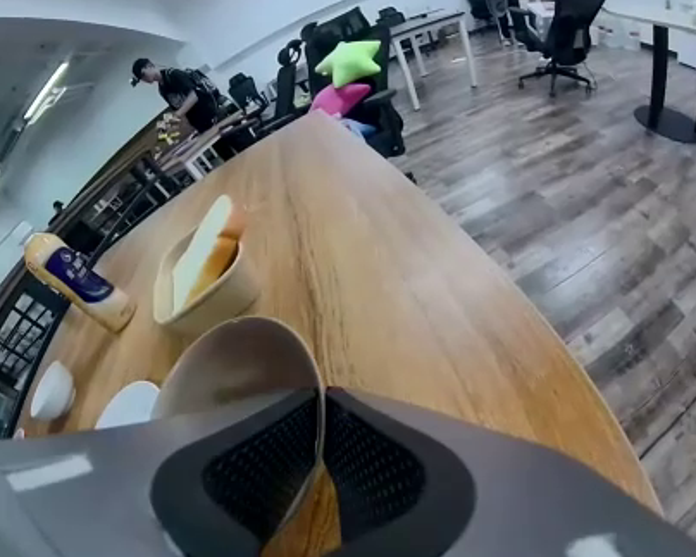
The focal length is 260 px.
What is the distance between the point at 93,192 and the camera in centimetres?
91.8

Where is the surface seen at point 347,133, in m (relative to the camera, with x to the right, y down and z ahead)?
(0.002, -0.275, 0.456)

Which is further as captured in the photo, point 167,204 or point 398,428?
point 167,204

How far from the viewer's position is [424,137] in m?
1.89

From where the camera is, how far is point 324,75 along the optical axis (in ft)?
3.79

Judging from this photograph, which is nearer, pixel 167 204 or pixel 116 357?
pixel 116 357

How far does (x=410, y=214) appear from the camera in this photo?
240 millimetres

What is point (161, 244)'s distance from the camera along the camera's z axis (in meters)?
0.49

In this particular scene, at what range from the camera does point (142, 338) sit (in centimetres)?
29.0

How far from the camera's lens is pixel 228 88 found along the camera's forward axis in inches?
151.83

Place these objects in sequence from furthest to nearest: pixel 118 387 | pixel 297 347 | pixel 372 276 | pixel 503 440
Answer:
1. pixel 118 387
2. pixel 372 276
3. pixel 297 347
4. pixel 503 440

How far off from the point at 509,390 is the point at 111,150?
21.246ft

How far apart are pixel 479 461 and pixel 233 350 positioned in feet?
0.43

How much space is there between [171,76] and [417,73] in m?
3.29

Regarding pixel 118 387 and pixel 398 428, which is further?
pixel 118 387

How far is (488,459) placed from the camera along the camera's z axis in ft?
0.20

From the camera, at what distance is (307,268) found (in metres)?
0.25

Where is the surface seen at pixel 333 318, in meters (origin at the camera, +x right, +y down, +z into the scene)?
(-0.011, 0.031, 0.201)

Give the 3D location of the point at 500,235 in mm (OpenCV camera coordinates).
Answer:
(685, -186, 1081)

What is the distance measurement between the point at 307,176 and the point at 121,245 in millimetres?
783

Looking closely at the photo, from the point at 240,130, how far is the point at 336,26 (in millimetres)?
841

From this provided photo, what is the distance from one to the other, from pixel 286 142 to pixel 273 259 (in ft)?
1.43

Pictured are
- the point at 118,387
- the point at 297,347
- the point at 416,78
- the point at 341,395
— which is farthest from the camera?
the point at 416,78
